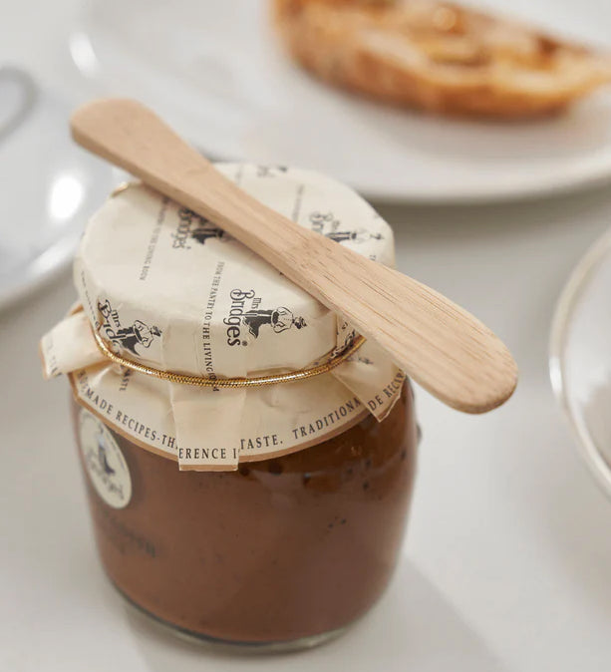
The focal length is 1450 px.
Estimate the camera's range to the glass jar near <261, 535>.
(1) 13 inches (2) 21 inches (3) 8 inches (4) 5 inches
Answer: 1
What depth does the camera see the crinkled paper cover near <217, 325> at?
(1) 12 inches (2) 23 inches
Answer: 1
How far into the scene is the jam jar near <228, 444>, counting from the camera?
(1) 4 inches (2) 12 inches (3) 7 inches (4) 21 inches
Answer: 2
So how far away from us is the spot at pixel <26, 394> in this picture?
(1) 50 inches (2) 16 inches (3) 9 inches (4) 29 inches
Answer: 2
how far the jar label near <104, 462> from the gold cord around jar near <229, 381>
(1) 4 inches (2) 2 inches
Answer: 2
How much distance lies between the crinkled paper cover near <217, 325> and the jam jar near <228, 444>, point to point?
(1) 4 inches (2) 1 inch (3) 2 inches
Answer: 2
